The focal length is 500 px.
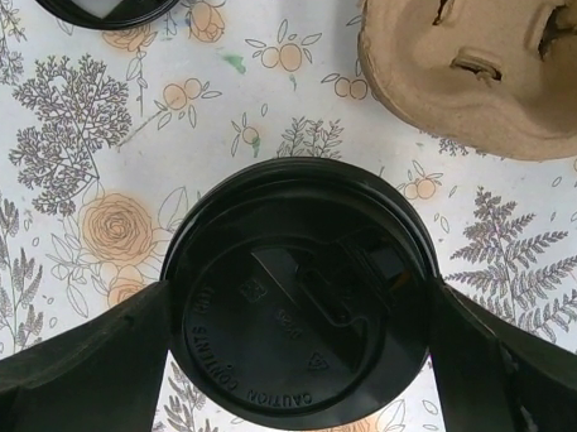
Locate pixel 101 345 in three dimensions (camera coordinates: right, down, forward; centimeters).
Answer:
(-3.6, 2.5, 9.5)

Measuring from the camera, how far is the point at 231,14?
0.241m

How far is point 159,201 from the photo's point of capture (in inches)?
10.39

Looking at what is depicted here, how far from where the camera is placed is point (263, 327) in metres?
0.148

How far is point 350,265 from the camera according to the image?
14.2 cm

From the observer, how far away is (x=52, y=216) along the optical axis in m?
0.269

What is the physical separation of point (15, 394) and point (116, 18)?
206 millimetres

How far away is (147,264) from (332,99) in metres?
0.132

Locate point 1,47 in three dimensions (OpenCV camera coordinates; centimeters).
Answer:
(-14.2, -8.4, 25.1)

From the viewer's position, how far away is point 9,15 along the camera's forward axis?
24.7 cm

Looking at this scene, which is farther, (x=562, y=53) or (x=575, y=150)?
(x=562, y=53)

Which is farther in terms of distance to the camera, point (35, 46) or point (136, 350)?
point (35, 46)

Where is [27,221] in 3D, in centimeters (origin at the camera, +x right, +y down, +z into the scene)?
(-14.1, 0.3, 27.1)

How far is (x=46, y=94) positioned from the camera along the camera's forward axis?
10.03 inches

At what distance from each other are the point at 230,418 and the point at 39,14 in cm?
23.9

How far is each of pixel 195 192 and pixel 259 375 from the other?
0.132 metres

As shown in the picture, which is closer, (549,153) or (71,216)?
(549,153)

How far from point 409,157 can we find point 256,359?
143 mm

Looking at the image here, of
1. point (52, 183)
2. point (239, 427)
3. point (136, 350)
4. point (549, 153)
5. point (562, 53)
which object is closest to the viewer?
point (136, 350)

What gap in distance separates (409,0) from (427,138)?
89 mm

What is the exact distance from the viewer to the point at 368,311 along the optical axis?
0.145 metres

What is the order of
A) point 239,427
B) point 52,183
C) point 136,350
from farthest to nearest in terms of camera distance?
point 239,427 → point 52,183 → point 136,350

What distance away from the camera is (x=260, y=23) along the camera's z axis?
0.790 feet
